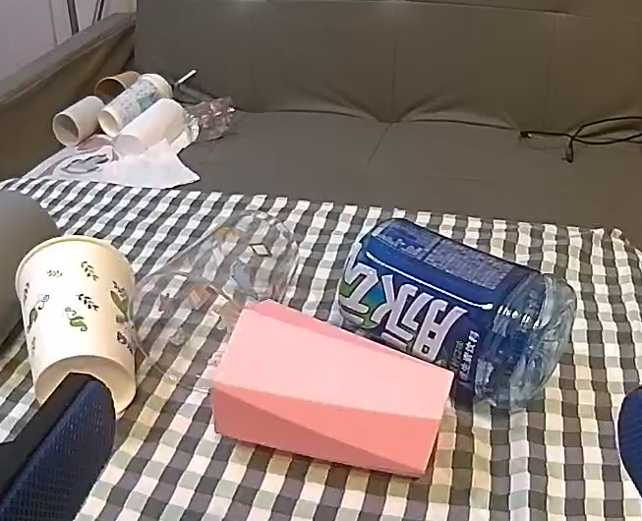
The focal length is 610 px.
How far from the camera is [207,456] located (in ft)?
0.92

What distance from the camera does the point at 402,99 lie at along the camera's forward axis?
1115 mm

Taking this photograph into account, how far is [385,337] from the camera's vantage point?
0.30 meters

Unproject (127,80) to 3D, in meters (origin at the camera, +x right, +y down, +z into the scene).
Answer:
(-0.407, -0.365, 1.175)

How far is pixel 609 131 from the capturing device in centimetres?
102.2

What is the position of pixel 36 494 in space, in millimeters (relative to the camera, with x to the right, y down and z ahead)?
(-43, 36, 80)

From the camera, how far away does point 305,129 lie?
1096 millimetres

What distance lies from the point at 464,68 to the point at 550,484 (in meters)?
0.94

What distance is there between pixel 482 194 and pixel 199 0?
28.06 inches

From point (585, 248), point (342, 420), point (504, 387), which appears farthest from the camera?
point (585, 248)

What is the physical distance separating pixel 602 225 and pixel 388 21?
0.55m

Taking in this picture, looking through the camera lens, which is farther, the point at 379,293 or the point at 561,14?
the point at 561,14

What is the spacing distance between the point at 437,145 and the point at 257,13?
0.45 meters

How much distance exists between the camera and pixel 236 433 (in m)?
0.27

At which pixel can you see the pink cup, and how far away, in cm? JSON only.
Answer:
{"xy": [335, 396], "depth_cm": 24.8}

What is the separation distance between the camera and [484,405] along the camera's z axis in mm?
298

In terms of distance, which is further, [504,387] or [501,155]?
[501,155]

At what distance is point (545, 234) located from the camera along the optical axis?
1.369 feet
